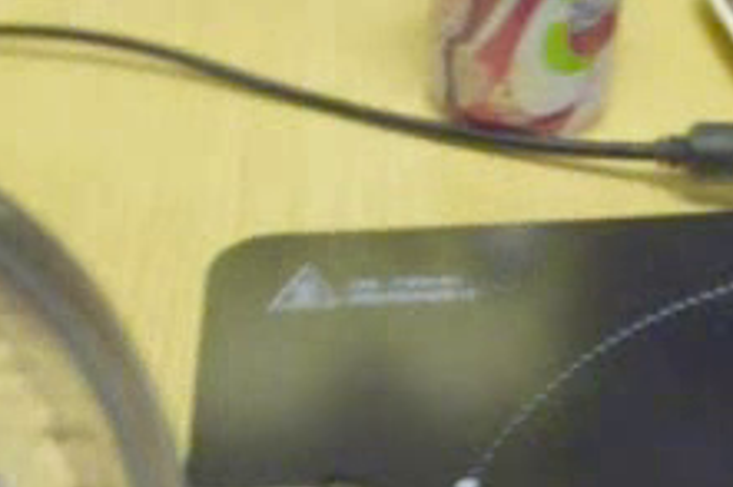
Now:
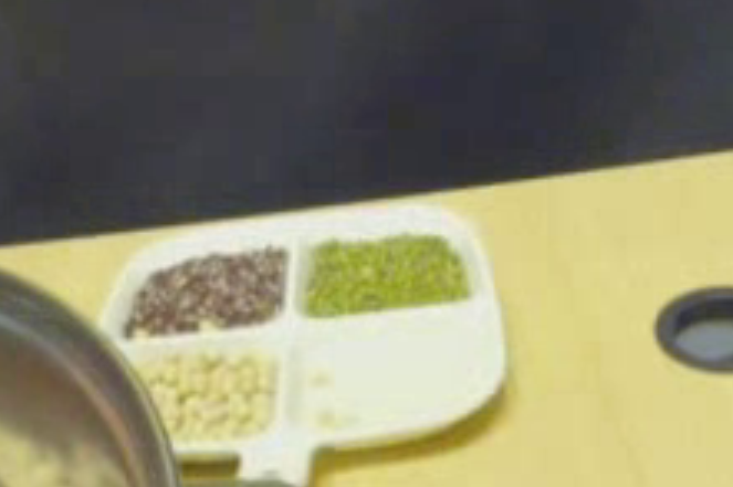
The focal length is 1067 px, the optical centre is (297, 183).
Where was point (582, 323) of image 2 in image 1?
out of view
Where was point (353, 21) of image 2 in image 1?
out of view
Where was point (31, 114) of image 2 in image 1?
out of view
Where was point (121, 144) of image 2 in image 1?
out of view
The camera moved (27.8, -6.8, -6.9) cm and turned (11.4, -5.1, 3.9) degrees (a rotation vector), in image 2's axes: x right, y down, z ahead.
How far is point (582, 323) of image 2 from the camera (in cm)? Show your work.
Match in image 1: out of view, so can't triangulate
Depth ≈ 39.0 cm
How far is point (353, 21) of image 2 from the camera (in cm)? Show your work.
Match in image 1: out of view, so can't triangulate
Depth ≈ 61.1 cm
